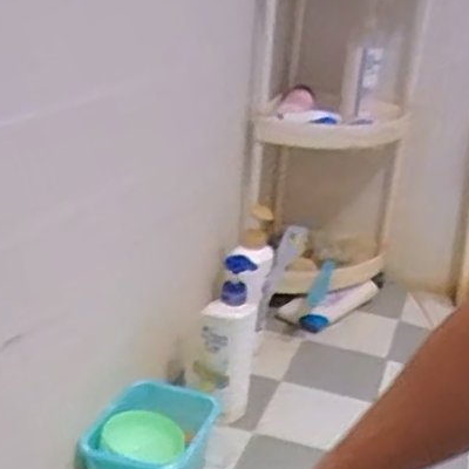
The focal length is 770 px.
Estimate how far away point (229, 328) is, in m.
1.042
